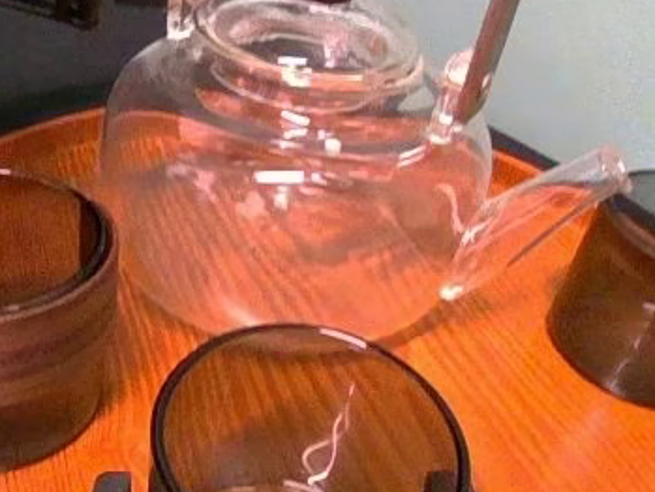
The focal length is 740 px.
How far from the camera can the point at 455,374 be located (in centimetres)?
26.0

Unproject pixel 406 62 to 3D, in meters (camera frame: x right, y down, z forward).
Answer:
(0.023, -0.053, 0.221)

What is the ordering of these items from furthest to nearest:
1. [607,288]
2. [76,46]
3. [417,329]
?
1. [76,46]
2. [417,329]
3. [607,288]

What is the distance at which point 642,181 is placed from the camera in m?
0.27

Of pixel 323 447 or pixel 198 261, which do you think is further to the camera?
pixel 198 261

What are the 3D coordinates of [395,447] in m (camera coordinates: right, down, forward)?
(0.016, 0.049, 0.179)

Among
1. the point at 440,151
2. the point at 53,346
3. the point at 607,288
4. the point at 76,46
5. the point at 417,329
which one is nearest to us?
the point at 53,346

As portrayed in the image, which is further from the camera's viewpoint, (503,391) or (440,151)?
(503,391)

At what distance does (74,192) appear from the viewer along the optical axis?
0.677 feet

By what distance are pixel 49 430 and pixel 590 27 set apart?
1.133ft

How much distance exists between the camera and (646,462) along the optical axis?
9.50 inches

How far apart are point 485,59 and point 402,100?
0.081ft

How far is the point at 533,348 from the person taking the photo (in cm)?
27.8

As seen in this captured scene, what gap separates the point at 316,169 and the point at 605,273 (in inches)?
4.24

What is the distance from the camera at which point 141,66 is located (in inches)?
8.84

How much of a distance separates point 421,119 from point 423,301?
5.7 centimetres

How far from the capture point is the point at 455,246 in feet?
0.77

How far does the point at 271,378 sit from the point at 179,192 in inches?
2.36

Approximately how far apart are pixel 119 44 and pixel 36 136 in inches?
6.16

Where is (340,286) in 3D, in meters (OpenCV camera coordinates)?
(0.003, 0.012, 0.215)

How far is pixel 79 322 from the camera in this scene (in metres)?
0.18

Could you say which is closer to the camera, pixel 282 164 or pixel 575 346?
pixel 282 164

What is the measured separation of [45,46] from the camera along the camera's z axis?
0.44 metres
